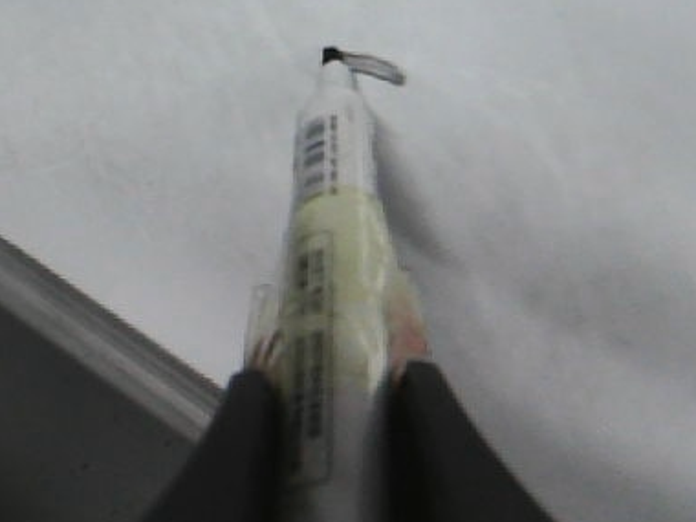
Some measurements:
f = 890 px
<question>How far from the camera would you say the spot at pixel (x=10, y=398) is, in mm? Roughly is fine.</question>
<answer>roughly 1168 mm</answer>
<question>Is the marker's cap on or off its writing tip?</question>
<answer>Off, with the tip exposed.</answer>
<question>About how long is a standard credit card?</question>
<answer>A standard credit card is about 8.6 centimetres long.</answer>
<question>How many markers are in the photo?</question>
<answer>There is one marker.</answer>
<question>What depth would a depth sensor at the camera report for the short curved stroke @ (x=378, y=63), in mm? Roughly is fine.</question>
<answer>roughly 179 mm</answer>
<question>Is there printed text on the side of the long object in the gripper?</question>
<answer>Yes, there is.</answer>
<question>What is the depth value of the spot at pixel (x=621, y=427), in mm? Roughly is fine.</question>
<answer>roughly 182 mm</answer>
<question>How far into the scene is the marker @ (x=334, y=184), counting from the camera, in mm? Roughly is fine.</question>
<answer>roughly 140 mm</answer>
